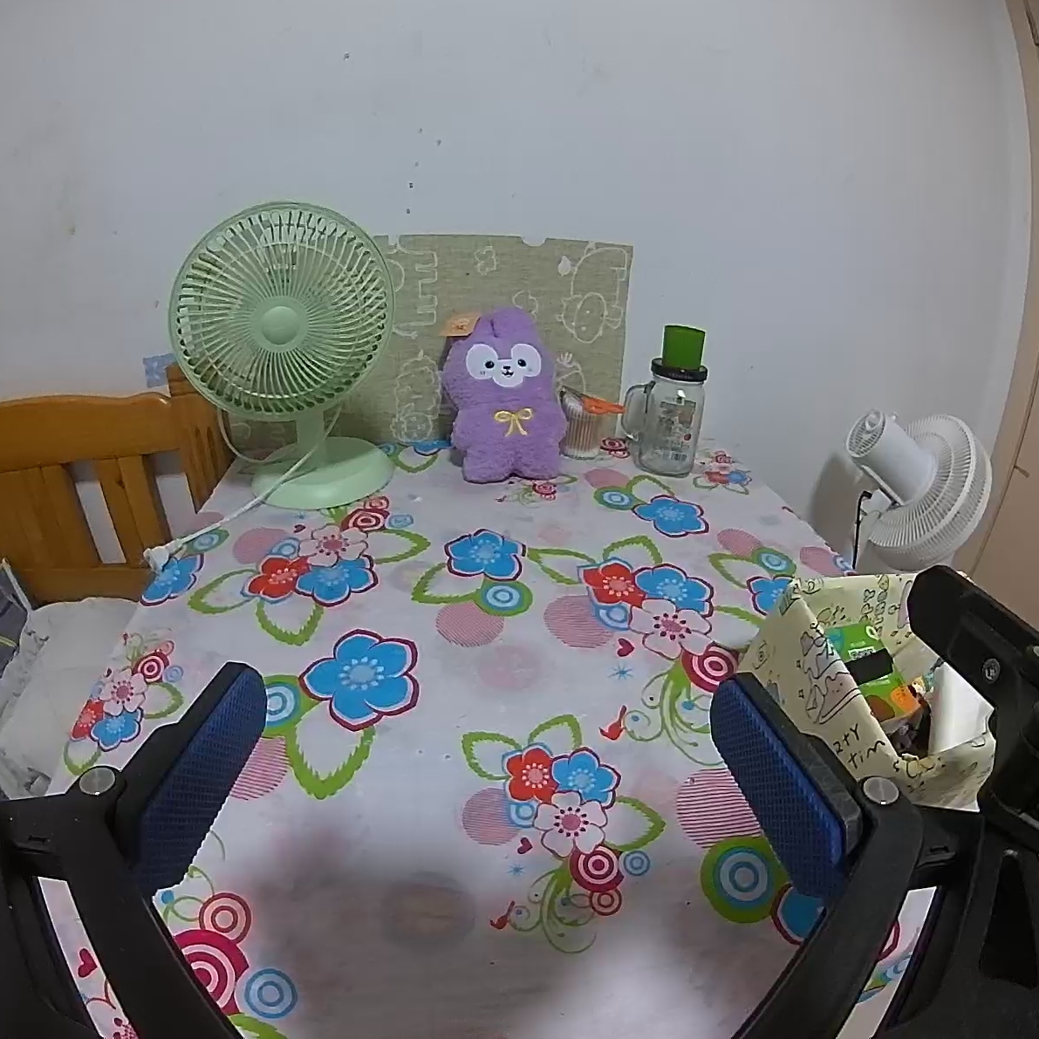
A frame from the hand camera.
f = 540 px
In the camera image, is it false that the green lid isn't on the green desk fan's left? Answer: no
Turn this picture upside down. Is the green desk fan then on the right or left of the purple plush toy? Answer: right
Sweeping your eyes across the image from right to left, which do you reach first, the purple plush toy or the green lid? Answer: the green lid
